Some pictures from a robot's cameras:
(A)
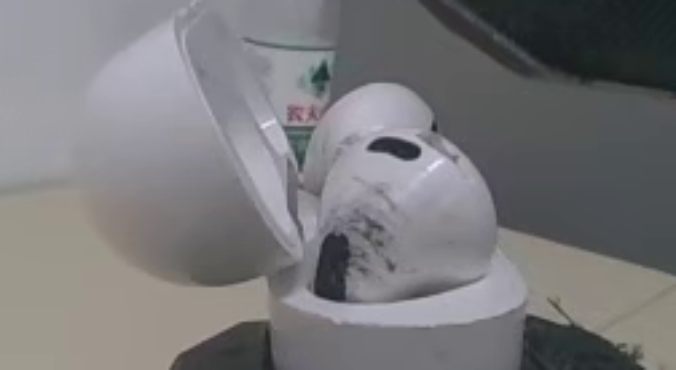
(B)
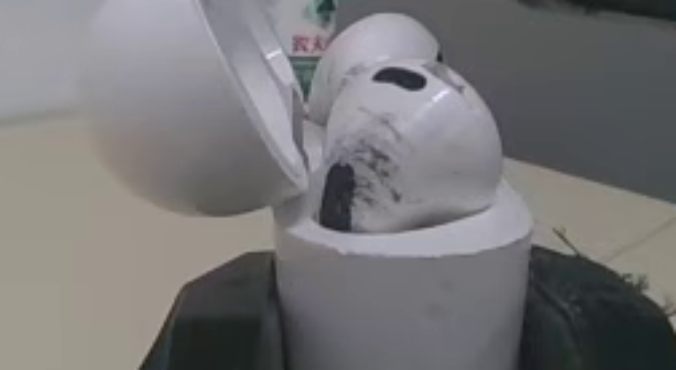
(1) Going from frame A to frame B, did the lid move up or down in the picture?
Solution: up
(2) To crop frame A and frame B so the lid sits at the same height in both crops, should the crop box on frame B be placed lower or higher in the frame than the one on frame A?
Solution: higher
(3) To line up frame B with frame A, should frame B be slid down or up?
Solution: down
